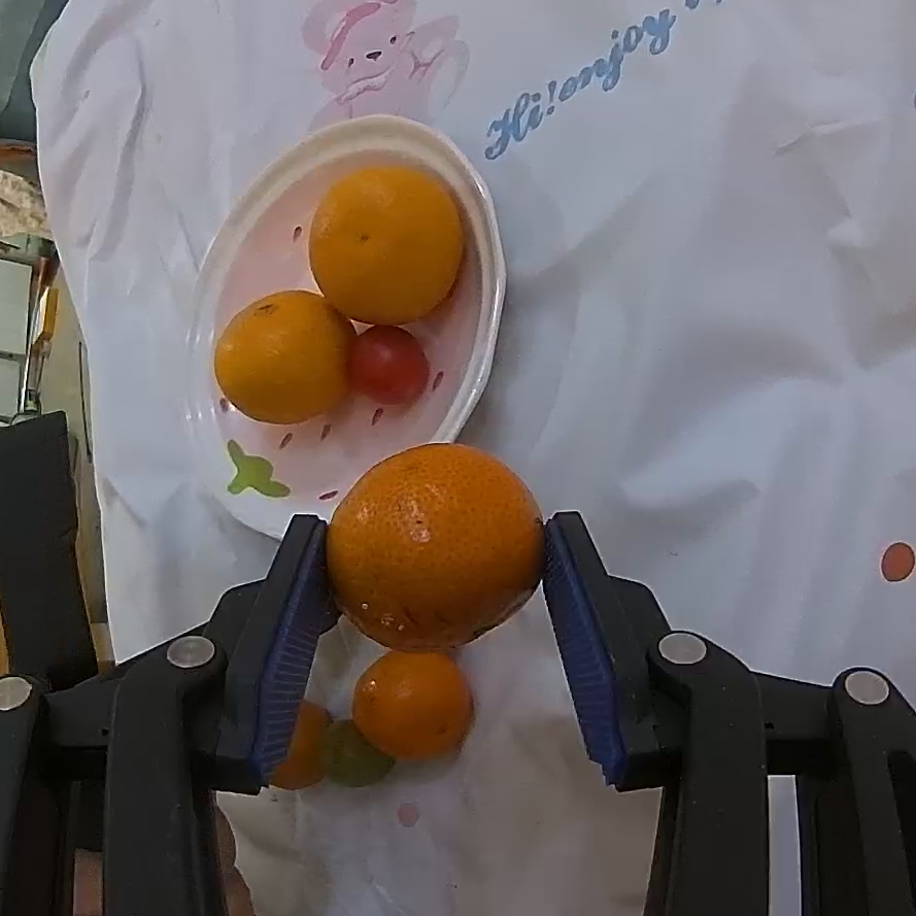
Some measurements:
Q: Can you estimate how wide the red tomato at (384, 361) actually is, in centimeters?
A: 3.2 cm
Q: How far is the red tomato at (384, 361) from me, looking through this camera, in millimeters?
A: 254 mm
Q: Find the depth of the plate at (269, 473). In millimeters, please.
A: 297 mm
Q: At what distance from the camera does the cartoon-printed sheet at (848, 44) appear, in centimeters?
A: 15.8 cm
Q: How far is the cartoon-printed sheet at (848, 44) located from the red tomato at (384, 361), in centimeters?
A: 21.2 cm
